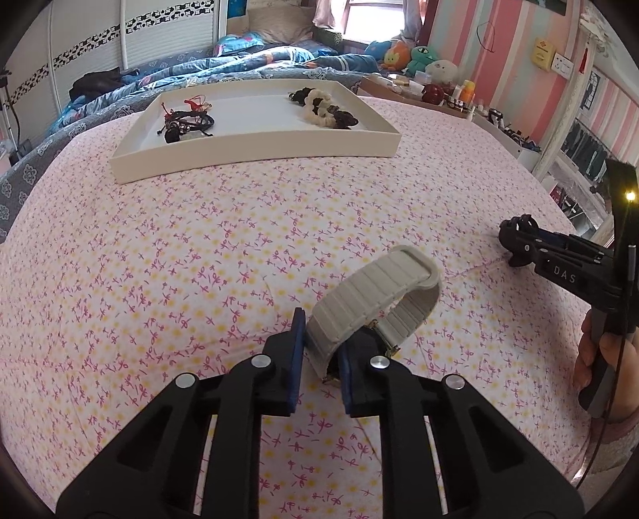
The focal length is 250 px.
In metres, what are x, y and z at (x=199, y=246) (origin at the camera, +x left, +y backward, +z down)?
(0.087, -0.166, -0.006)

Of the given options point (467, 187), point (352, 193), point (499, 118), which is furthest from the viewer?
point (499, 118)

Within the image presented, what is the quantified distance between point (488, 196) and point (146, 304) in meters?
0.399

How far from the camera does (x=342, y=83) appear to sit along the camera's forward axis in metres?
0.693

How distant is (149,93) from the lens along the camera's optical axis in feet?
1.676

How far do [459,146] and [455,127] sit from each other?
11.7 centimetres

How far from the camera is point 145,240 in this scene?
6.36 inches

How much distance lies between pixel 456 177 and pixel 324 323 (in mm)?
296

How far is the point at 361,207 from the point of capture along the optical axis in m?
0.215

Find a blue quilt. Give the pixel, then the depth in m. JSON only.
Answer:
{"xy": [248, 64], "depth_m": 0.976}

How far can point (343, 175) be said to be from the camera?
24.1 centimetres

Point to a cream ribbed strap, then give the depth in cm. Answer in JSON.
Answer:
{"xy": [383, 292], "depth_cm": 8.6}

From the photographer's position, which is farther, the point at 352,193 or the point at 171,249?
the point at 352,193

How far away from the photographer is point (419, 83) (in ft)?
2.179

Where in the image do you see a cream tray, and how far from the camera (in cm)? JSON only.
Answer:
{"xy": [256, 154], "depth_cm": 23.2}

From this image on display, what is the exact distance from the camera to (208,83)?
54.7cm

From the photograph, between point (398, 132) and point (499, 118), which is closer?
point (398, 132)

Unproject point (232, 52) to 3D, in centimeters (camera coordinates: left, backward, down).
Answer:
(74.4, -148.3, -172.3)

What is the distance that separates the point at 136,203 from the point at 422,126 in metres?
0.462

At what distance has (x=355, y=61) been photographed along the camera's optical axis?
83.6 cm
